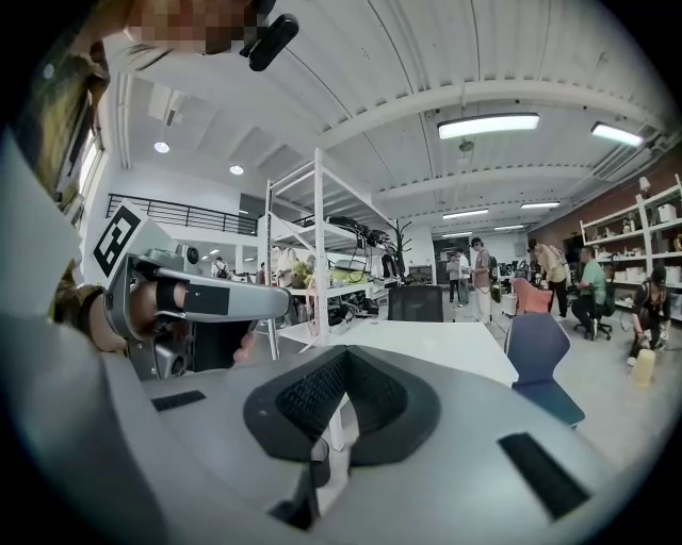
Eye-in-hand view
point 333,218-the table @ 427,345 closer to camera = table @ 427,345
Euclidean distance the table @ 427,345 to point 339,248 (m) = 1.48
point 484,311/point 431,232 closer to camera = point 484,311
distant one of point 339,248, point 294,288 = point 339,248
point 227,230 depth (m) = 5.89
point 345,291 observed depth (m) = 1.14
